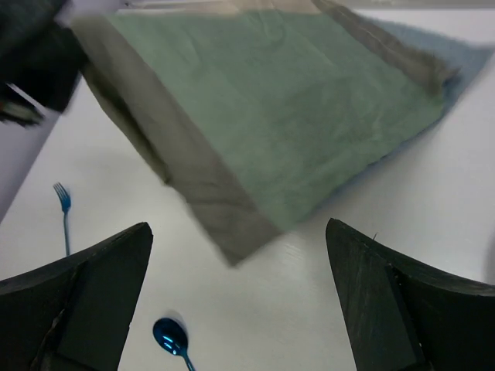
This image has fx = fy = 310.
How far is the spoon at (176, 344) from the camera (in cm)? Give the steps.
Real span: about 2.8 cm
Edges: (169, 351), (186, 335)
Span in pixels = sqrt((186 - 169)^2 + (351 - 335)^2) = 23 px
Distance = focal length * real span / span in pixels = 310 * 2.8 / 23 = 37.7 cm
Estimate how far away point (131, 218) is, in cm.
49.7
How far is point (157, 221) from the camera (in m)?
0.473
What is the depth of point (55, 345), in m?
0.075
